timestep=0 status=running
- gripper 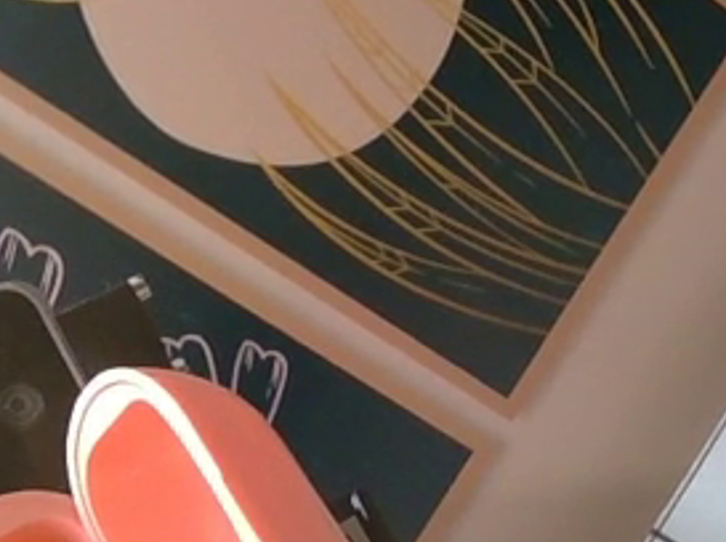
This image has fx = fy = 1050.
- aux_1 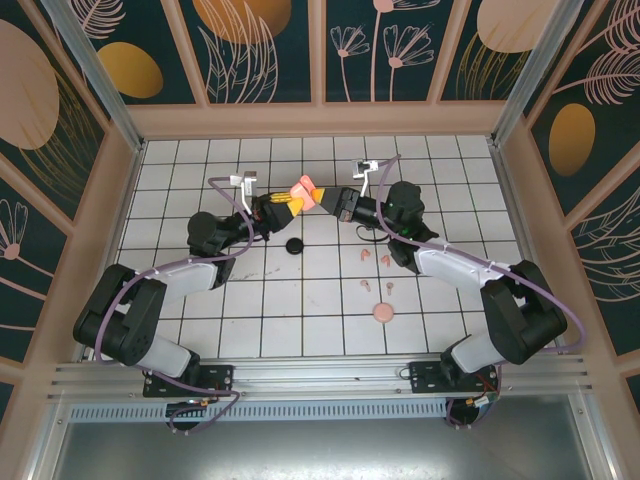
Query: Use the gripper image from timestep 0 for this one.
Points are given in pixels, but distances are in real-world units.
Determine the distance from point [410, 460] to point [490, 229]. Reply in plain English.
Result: My estimate is 16.6 cm.
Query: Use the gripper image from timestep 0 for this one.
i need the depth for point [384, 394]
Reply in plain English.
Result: It's roughly 70.5 cm from the lens.
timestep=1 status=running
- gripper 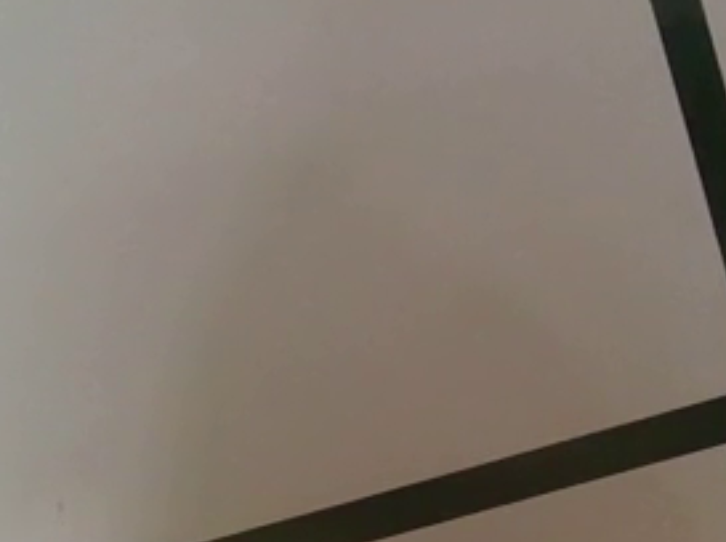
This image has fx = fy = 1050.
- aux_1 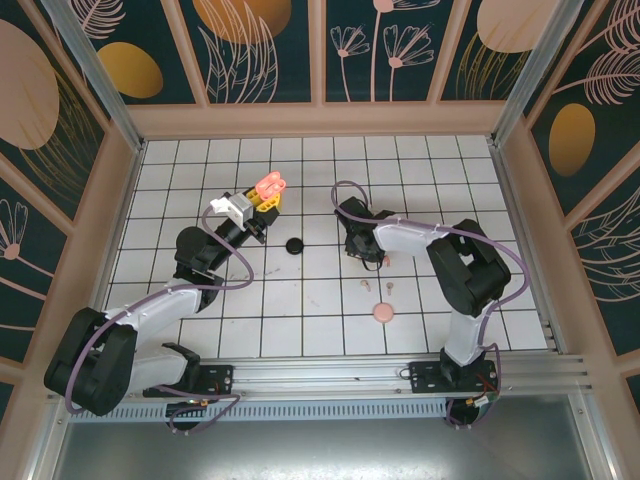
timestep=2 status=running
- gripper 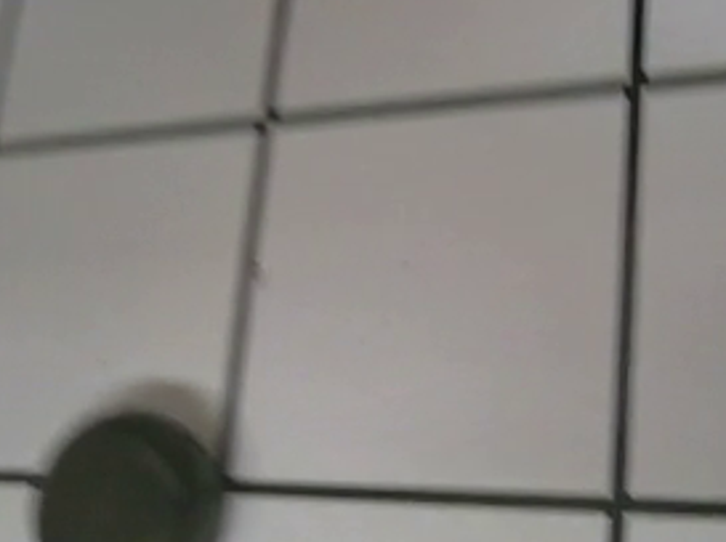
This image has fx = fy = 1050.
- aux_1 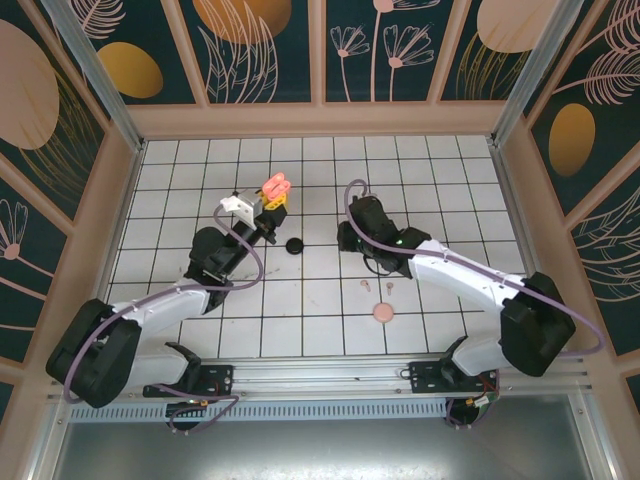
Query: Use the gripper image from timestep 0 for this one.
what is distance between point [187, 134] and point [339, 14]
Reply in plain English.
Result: approx 12.5 cm
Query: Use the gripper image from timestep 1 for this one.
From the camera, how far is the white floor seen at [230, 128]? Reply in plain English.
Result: 9.2 cm from the camera.
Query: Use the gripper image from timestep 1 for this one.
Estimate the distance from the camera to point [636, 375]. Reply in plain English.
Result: 8.7 cm, roughly.
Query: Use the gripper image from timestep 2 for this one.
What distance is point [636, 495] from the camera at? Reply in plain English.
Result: Roughly 22.1 cm from the viewpoint.
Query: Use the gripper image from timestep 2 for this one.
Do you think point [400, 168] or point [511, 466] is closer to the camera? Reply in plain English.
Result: Point [511, 466], it seems.
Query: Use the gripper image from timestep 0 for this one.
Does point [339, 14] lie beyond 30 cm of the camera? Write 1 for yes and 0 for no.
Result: 1
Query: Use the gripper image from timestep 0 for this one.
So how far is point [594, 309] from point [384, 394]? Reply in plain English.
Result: About 15.7 cm, straight-line.
